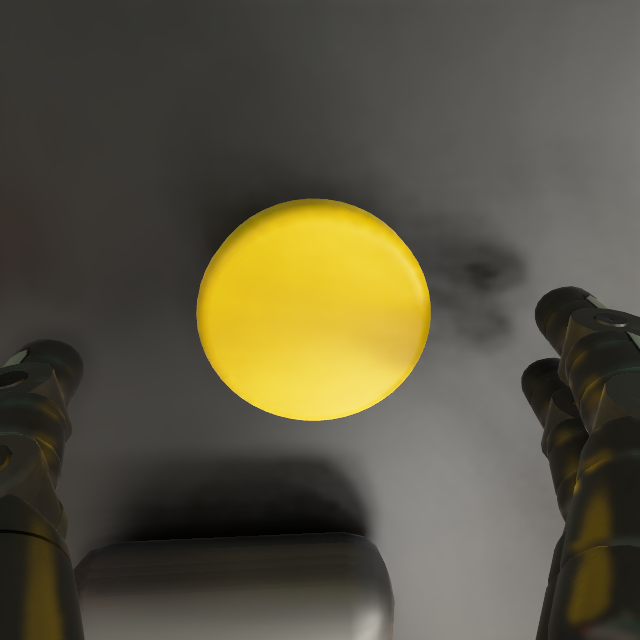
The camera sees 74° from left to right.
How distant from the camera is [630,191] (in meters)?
0.129

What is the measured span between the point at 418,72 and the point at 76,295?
0.404 feet

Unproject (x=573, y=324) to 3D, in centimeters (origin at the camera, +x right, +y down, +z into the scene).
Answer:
(5.9, 0.1, 9.9)

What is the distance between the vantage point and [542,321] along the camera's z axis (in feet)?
0.386

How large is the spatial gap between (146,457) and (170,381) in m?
0.037

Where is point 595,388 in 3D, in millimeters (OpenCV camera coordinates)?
(51, 13, 80)

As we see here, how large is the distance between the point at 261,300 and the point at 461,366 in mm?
84

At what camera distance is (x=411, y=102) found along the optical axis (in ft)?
0.388

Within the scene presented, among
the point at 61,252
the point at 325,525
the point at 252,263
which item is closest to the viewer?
the point at 252,263

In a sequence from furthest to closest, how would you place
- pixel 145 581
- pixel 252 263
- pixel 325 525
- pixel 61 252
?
pixel 325 525
pixel 145 581
pixel 61 252
pixel 252 263

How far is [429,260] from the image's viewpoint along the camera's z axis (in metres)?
0.137

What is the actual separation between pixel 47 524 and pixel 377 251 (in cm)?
8.1

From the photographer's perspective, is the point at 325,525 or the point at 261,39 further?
the point at 325,525

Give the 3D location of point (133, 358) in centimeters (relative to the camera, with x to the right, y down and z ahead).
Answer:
(-6.5, 1.3, 14.8)

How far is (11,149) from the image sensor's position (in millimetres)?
121

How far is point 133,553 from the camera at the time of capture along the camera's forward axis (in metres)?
0.167

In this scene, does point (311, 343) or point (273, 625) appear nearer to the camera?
point (311, 343)

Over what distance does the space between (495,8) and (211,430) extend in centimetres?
15.8

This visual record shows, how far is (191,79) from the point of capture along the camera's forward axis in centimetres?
11.5

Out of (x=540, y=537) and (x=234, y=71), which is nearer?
(x=234, y=71)

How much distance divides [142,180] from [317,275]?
64mm

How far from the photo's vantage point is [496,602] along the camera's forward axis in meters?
0.207

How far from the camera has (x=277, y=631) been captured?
145mm
